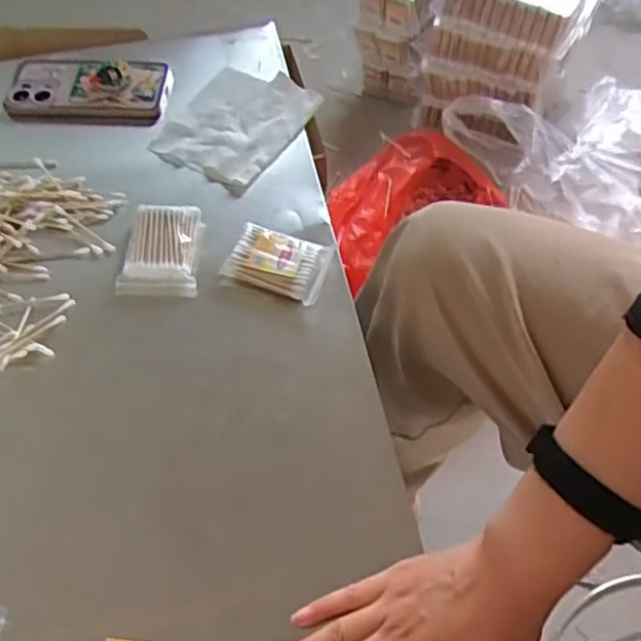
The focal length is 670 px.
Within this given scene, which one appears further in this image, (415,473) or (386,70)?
(386,70)

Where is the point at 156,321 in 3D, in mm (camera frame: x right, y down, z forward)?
(-135, 0, 555)

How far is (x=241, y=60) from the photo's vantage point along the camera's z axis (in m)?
0.72

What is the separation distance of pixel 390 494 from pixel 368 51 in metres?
0.99

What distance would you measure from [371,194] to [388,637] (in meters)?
0.76

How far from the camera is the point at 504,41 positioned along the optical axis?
41.81 inches

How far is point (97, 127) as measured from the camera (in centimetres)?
67.2

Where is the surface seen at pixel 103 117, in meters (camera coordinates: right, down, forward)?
(-0.219, -0.205, 0.679)

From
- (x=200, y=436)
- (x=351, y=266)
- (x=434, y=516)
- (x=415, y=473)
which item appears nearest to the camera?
(x=200, y=436)

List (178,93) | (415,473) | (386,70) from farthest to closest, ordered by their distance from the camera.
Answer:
(386,70) > (415,473) > (178,93)

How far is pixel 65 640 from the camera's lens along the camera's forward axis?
433 millimetres

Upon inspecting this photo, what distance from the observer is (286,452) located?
49.6 centimetres

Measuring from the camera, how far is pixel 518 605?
0.38 meters

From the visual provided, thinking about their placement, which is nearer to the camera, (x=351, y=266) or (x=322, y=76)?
(x=351, y=266)

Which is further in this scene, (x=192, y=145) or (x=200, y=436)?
(x=192, y=145)

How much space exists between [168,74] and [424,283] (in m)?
0.38

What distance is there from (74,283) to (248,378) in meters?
0.18

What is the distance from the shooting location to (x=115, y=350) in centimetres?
53.6

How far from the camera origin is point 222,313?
0.57 m

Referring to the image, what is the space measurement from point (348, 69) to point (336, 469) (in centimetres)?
101.0

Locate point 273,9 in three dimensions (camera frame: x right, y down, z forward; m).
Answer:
(-0.102, -0.676, 1.464)

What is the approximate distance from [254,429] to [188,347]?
0.301 ft

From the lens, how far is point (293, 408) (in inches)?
20.36
